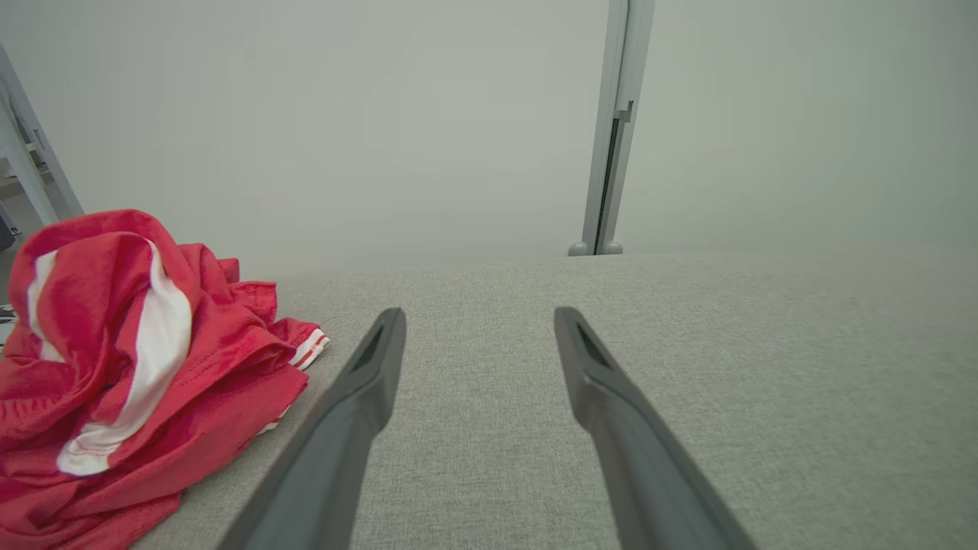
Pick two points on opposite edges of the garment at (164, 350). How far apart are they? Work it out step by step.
Real span ≈ 16.4 cm
Edges: (164, 228), (164, 517)
Span in pixels = 517 - 228 = 289 px
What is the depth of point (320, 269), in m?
0.78
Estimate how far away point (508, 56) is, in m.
0.60
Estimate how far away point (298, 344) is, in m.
0.28
